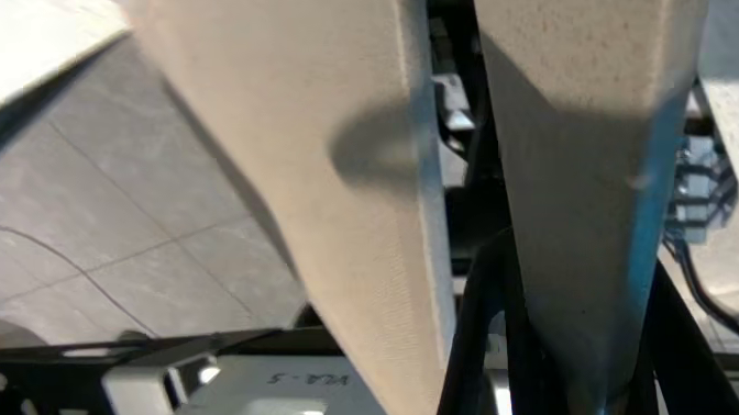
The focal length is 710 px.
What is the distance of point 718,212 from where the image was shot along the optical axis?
38.1cm

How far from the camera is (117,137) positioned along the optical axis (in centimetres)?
168.6

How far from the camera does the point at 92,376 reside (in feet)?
1.910

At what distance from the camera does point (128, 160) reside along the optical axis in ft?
5.614

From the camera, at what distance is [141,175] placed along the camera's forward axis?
1.726 metres

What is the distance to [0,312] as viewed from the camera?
7.529 ft

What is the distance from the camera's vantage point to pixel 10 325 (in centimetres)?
231.9

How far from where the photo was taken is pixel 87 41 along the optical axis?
1.366 ft

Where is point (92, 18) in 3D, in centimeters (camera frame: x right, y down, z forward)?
(-13.7, -9.5, 40.4)

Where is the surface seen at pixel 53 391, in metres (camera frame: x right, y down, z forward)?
(-0.250, 0.150, 0.613)

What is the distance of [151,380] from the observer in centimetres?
54.5

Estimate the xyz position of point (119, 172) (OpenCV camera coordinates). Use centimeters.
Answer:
(-54.9, -7.2, 174.3)
